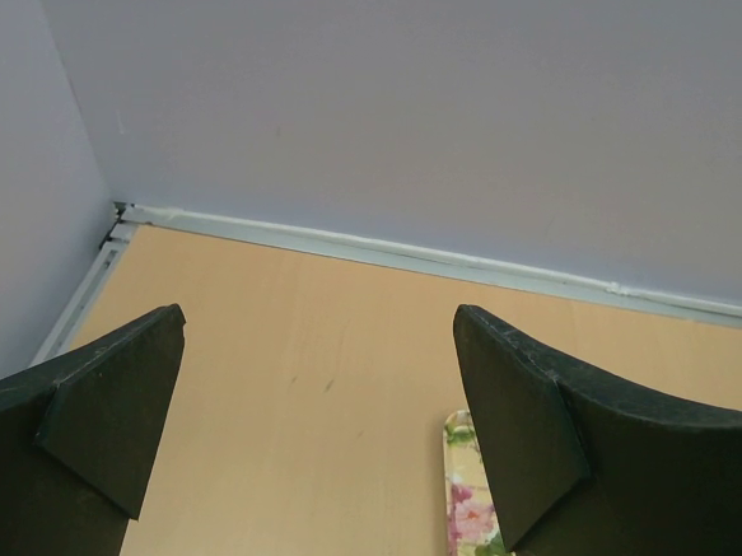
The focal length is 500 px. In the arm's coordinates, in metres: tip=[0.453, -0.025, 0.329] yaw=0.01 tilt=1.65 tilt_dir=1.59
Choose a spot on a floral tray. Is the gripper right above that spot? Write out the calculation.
Floral tray: pixel (475, 538)
Spot straight below the gripper: below the image
Gap right in the image ≈ 0.143 m
Gap up in the image ≈ 0.019 m
Image right, in the arm's axes = (cos(yaw), sin(yaw)) = (cos(0.01), sin(0.01)) = (1.000, 0.010)
Image up, in the arm's axes = (-sin(yaw), cos(yaw)) = (-0.010, 1.000)
Move = gap right × image right + gap up × image up = 0.143 × (1.000, 0.010) + 0.019 × (-0.010, 1.000) = (0.143, 0.020) m
Target = tip + move = (0.453, -0.025) + (0.143, 0.020) = (0.596, -0.005) m
Length of the move = √(0.143² + 0.020²) = 0.144 m
Lined up (within 0.02 m)? 0.144 ≥ 0.02, so no
